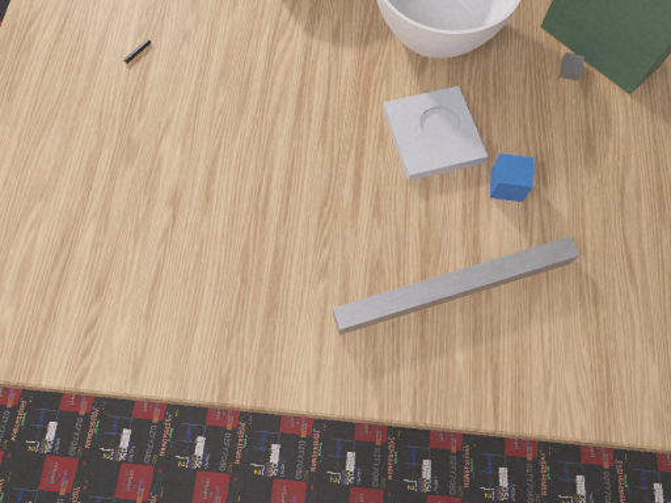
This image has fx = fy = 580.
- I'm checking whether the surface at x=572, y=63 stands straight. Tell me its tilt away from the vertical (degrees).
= 88
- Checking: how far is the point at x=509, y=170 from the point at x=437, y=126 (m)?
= 0.078
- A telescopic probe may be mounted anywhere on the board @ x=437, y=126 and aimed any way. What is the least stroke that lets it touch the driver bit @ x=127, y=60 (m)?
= 0.229
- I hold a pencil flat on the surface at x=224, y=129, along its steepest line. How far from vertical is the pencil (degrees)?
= 90
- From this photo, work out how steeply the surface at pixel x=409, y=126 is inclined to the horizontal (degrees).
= 0
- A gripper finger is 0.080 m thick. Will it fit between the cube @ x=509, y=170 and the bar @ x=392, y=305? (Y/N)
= N
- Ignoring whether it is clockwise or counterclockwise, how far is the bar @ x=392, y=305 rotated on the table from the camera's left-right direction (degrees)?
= 18
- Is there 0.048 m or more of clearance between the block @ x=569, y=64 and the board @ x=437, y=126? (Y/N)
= Y
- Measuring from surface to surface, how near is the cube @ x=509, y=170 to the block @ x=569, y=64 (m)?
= 0.112
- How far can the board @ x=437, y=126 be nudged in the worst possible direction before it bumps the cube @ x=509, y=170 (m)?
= 0.008
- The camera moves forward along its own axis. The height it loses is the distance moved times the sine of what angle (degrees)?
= 69
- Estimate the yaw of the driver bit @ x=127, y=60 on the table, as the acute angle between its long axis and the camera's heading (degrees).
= 37
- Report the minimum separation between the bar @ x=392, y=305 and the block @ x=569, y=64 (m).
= 0.169
